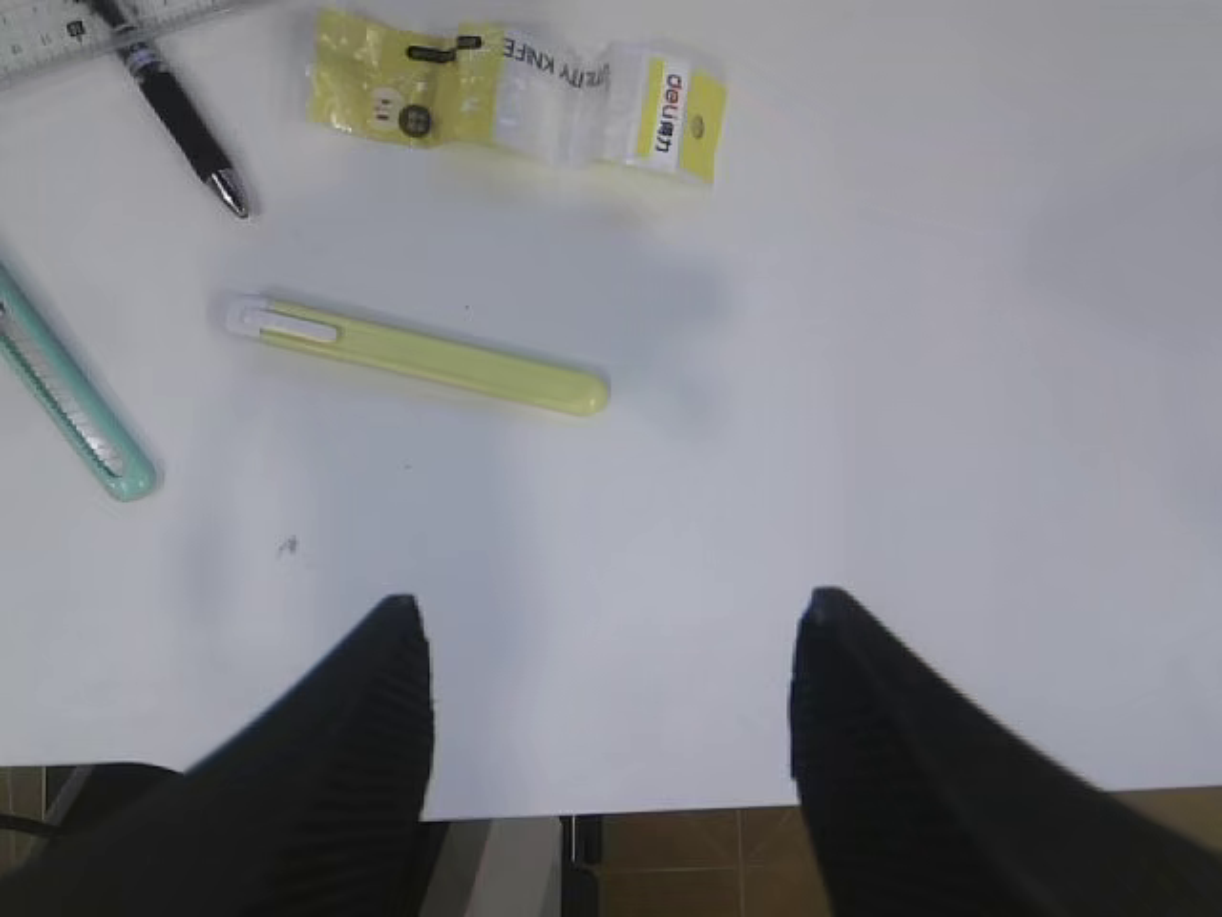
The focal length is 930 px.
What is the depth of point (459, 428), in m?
0.326
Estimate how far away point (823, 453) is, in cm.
32.7
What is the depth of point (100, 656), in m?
0.325
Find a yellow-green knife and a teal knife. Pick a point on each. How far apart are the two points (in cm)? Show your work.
Yellow-green knife: pixel (510, 377), depth ≈ 31.8 cm
Teal knife: pixel (31, 348), depth ≈ 31.6 cm
Gap across the image ≈ 16.0 cm
Depth gap = 31.8 − 31.6 = 0.2 cm
Distance = √(gap across the image² + depth gap²) = √(16.0² + 0.2²) = 16.0 cm
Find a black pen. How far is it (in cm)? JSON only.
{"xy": [159, 85], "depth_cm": 31.5}
